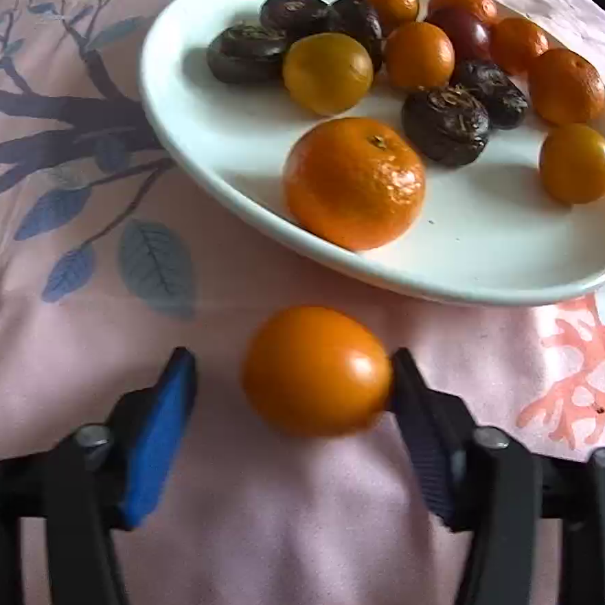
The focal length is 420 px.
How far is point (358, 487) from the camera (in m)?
0.106
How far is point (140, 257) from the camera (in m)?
0.142
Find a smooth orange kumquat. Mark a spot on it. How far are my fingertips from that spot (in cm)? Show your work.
Where the fingertips would meet: at (288, 357), depth ≈ 13.1 cm
Smooth orange kumquat: at (315, 371), depth ≈ 9.7 cm
Ahead = object depth - fingertip depth = 9.7 - 13.1 = -3.4 cm
Right of the fingertips ≈ 0.6 cm
Down from the fingertips ≈ -0.5 cm
Total distance = √(ahead² + right² + down²) = √((-3.4)² + 0.6² + (-0.5)²) = 3.5 cm
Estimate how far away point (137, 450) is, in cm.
7.2
